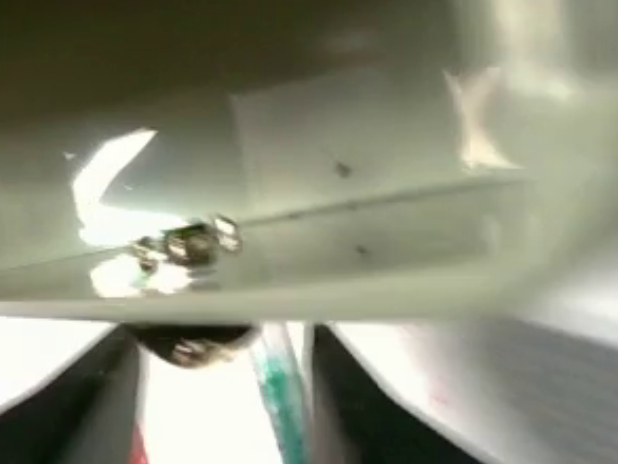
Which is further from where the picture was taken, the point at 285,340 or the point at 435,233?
the point at 285,340

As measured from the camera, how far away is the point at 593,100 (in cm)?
13.3

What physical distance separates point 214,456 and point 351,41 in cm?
18.4

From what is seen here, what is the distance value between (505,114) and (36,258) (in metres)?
0.13

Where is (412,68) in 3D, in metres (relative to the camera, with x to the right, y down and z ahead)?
(0.019, -0.030, 0.156)

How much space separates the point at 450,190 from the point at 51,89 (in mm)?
101

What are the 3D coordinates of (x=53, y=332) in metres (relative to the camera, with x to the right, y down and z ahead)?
(-0.143, 0.056, 0.453)

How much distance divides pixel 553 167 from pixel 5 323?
1.632 feet

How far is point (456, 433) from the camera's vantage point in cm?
18.2

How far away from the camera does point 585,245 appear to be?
0.465 ft

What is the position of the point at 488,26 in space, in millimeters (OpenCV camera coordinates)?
(30, -35, 143)

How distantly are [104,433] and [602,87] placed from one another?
0.300 feet

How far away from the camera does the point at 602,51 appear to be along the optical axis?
131 mm

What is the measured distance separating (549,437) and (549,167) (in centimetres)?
5.3

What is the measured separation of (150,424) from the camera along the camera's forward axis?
1.140ft

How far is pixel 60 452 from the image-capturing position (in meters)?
0.09

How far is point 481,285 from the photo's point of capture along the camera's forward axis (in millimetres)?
162

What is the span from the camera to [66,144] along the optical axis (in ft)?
0.68

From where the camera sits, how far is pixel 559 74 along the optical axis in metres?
0.14
